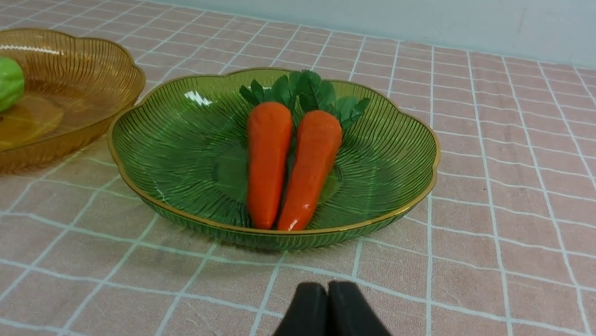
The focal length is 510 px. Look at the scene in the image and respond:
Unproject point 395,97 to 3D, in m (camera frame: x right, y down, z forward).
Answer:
(0.110, -0.080, 0.577)

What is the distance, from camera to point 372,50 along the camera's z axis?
0.694 m

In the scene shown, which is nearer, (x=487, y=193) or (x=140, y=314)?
(x=140, y=314)

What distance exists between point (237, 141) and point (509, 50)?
0.469m

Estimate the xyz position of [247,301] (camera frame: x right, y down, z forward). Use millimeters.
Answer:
(-31, 81, 307)

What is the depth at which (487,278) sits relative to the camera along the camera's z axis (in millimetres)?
340

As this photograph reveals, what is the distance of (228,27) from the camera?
724 millimetres

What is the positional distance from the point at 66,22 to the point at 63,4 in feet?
0.249

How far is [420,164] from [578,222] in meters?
0.135

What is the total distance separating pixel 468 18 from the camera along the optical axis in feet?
2.369

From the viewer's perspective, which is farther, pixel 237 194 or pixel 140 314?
pixel 237 194

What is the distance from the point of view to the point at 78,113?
0.480 m

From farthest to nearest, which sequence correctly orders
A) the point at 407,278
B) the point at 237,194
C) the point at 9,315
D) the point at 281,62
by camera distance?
the point at 281,62, the point at 237,194, the point at 407,278, the point at 9,315

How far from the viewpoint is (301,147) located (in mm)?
407

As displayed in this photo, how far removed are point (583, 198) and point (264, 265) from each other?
0.945 ft

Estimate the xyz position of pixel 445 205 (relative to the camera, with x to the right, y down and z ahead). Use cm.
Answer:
(11.9, 3.0, 40.9)

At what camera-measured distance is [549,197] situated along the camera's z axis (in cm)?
43.1

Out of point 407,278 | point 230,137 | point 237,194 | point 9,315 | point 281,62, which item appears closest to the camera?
point 9,315

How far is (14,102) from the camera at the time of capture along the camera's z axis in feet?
1.547

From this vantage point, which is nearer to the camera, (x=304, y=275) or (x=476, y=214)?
(x=304, y=275)

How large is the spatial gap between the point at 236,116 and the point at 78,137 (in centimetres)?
13.9

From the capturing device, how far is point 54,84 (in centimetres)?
51.7

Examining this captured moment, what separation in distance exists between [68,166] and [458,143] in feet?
1.148
